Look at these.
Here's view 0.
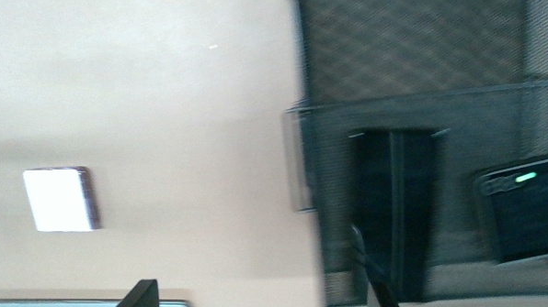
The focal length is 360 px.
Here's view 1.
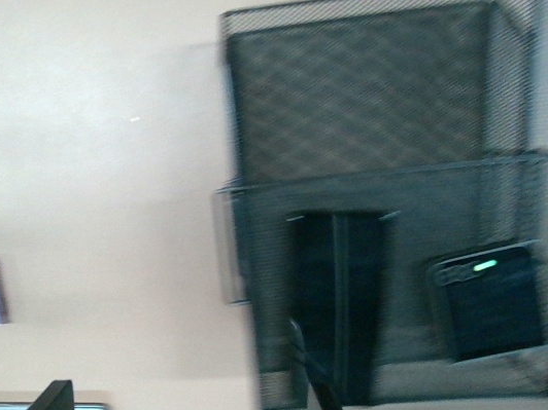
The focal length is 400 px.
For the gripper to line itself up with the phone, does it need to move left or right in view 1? right
